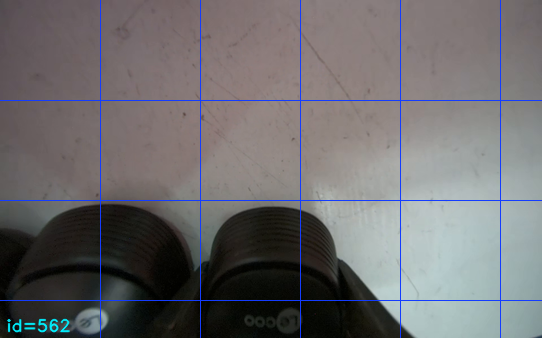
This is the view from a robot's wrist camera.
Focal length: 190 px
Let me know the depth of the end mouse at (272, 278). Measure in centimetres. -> 7 cm
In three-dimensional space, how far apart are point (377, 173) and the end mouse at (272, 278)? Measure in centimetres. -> 7 cm
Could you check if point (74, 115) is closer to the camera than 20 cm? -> yep
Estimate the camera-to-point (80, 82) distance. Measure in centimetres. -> 8 cm
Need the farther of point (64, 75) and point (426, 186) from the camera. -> point (426, 186)
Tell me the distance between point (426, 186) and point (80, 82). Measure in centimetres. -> 17 cm
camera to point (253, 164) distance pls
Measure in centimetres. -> 9 cm
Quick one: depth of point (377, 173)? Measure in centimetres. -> 10 cm
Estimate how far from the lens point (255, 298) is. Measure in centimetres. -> 7 cm
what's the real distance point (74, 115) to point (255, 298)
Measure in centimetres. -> 11 cm
